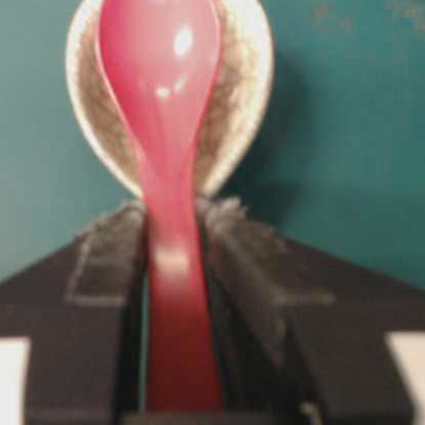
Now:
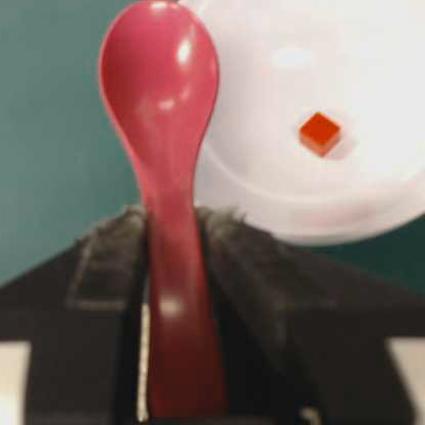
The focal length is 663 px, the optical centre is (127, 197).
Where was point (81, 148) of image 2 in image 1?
out of view
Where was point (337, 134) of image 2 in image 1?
out of view
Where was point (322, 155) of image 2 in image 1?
out of view
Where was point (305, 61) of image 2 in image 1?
out of view
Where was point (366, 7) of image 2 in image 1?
out of view
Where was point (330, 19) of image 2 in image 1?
out of view
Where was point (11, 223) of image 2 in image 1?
out of view
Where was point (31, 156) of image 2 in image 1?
out of view
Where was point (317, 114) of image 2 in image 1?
out of view
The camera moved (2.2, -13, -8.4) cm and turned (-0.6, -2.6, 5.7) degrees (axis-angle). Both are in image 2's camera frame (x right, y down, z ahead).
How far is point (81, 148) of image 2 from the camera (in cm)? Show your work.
Match in image 1: out of view, so can't triangulate
Estimated depth ≈ 37.9 cm
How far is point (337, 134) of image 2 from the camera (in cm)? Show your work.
Match in image 1: out of view, so can't triangulate
Estimated depth ≈ 32.5 cm
